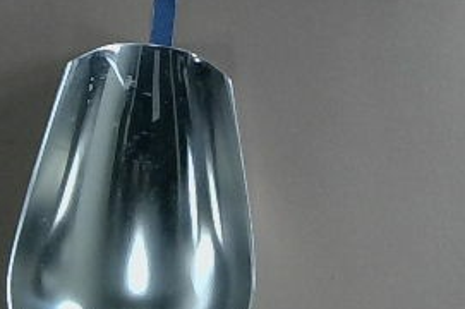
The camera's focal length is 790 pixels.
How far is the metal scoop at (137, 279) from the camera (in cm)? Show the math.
Physical span ≈ 9.7 cm
Edges: (13, 255), (249, 302)
Apparent span = √((249 - 13)² + (302 - 255)²) = 241 px
Distance = focal length × physical span / apparent span = 790 × 9.7 / 241 = 31.8 cm
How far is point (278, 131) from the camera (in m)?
0.36
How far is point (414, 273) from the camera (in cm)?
36.0
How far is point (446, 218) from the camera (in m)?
0.36
